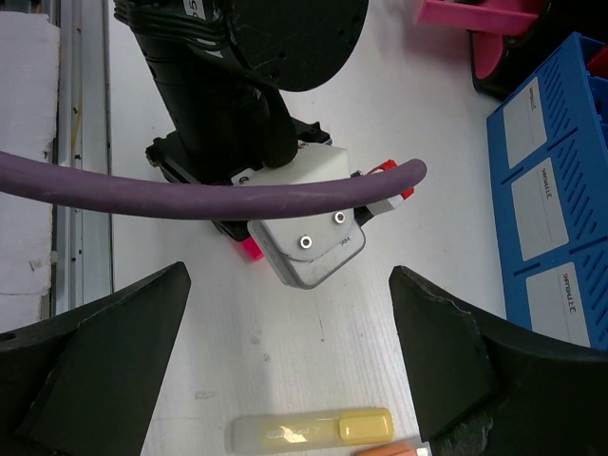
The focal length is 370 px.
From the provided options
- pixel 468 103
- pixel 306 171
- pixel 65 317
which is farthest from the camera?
pixel 468 103

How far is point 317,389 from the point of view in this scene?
11.35 inches

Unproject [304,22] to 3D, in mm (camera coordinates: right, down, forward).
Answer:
(0, -66, 116)

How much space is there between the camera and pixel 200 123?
18.4 cm

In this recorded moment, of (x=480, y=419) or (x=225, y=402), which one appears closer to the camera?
(x=480, y=419)

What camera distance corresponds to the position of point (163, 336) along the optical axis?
0.125m

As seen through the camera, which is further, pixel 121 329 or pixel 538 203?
pixel 538 203

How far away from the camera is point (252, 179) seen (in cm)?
19.5

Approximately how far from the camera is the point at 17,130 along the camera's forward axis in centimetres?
30.9

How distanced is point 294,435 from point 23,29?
0.436 m

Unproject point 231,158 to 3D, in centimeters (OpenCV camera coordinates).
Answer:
(-3.9, -4.0, 19.9)

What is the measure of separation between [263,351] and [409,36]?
437 mm

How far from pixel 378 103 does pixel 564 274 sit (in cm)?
25.5

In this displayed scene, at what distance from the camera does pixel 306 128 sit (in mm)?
221

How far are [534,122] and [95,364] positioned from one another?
0.424 metres

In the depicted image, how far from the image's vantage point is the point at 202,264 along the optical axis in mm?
305

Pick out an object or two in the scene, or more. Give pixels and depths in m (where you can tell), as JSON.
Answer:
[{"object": "yellow highlighter", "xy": [309, 432], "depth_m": 0.265}, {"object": "pink cap", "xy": [250, 250]}]

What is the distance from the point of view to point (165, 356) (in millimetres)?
128
